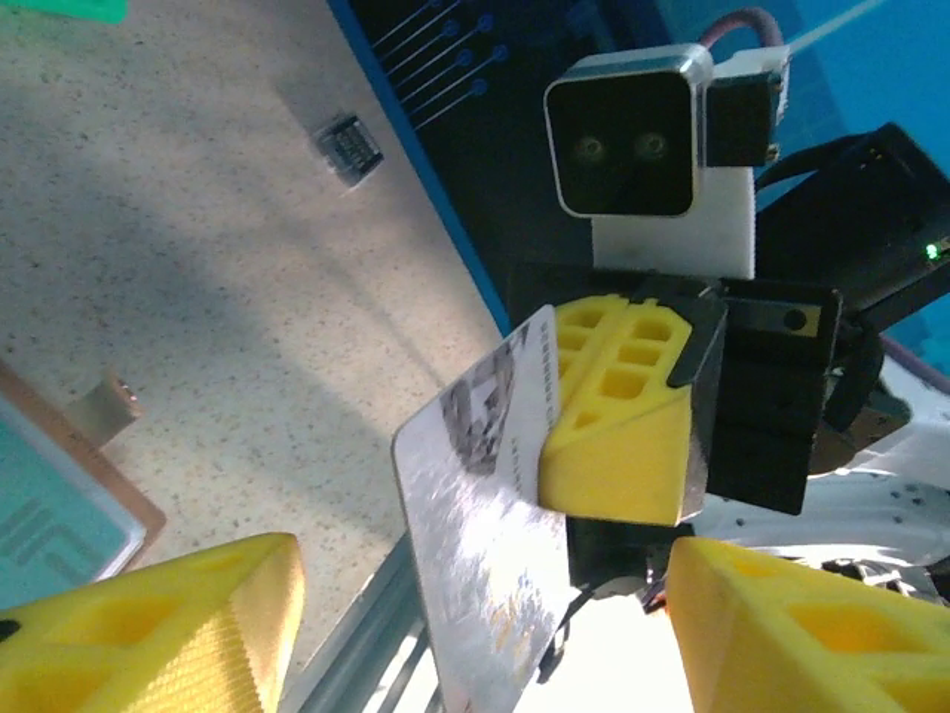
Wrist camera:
**Identify whether the teal credit card near <67, 534> is left or right of the gripper in the image. Tell me briefly.**
Left, judging by the image.

**Check whether the white credit card near <490, 550> sits less than 4 centimetres away from the jaw tips.**
Yes.

**Is the gripper going to be short of the teal credit card near <67, 534> even after moving 16 centimetres in the direction it points?**
No.

